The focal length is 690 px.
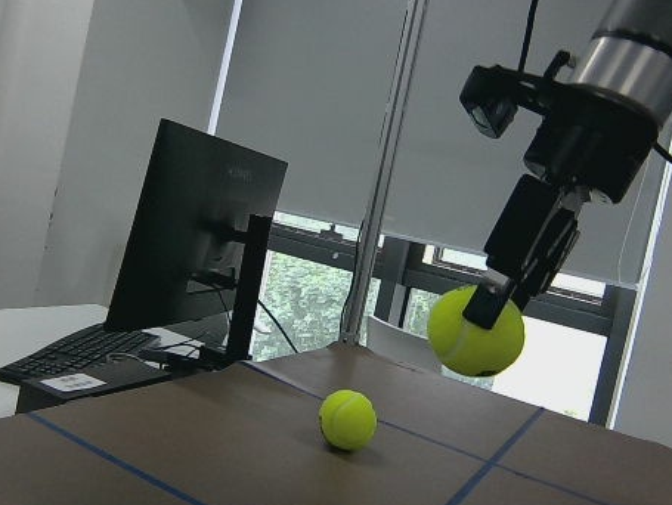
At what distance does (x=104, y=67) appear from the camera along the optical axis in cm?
213.2

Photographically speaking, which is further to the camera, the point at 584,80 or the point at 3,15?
the point at 3,15

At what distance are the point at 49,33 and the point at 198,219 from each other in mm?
1366

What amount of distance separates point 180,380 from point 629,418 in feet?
5.778

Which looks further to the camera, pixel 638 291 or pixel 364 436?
pixel 638 291

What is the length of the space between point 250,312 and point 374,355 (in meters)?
0.303

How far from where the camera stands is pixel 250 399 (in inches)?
35.97

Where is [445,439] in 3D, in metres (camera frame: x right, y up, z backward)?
(0.146, -0.251, -0.948)

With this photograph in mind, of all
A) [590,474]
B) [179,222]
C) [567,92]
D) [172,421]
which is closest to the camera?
[567,92]

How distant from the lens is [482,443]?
96.2cm

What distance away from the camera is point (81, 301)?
227.9 centimetres

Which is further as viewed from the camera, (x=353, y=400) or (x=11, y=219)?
(x=11, y=219)

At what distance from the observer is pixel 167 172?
0.965m

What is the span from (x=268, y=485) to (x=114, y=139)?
1812 mm

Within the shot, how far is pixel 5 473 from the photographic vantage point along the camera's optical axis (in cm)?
57.2

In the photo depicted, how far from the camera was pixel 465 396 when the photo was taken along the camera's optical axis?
47.28 inches

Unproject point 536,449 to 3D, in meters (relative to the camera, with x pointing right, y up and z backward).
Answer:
(0.279, -0.275, -0.991)

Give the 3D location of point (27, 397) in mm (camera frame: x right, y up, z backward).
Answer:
(-397, -187, -866)

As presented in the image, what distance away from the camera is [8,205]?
7.007ft

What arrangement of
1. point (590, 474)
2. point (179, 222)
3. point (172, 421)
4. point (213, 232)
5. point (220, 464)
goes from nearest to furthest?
point (220, 464) → point (172, 421) → point (590, 474) → point (179, 222) → point (213, 232)

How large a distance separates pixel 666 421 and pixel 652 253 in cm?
51.8

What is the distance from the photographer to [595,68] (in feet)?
1.491

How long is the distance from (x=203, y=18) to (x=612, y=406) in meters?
1.984
